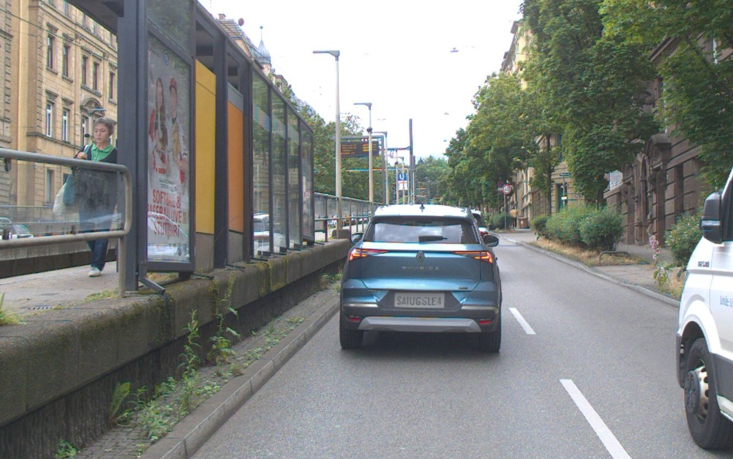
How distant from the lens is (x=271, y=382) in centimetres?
768

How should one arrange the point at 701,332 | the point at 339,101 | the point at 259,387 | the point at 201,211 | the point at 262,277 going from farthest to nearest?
1. the point at 339,101
2. the point at 262,277
3. the point at 201,211
4. the point at 259,387
5. the point at 701,332

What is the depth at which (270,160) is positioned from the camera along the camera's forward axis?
38.3ft

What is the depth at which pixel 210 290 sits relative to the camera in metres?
7.52

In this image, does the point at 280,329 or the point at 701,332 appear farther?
the point at 280,329

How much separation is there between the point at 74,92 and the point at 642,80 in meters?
35.0

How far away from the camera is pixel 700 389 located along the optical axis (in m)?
5.84

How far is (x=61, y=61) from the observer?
4905 centimetres

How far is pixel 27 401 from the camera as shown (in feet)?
13.9

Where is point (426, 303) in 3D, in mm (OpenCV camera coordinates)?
(587, 697, 8595)

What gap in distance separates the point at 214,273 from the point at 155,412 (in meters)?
2.71

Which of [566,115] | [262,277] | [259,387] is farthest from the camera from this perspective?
[566,115]

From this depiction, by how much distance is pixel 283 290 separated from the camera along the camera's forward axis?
1131cm

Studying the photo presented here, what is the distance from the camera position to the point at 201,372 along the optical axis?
6568 millimetres

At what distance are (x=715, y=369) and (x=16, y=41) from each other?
46796 mm

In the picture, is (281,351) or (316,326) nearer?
(281,351)

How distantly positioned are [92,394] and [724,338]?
385 centimetres

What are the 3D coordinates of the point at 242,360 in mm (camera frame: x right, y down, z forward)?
(-1114, 1127, 7996)

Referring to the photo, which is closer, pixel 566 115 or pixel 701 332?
pixel 701 332

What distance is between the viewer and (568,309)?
45.5 ft

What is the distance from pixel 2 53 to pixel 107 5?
36595 millimetres

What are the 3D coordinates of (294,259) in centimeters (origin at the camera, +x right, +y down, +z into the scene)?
(-97, 39, 1181)

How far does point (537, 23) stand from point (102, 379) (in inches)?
946
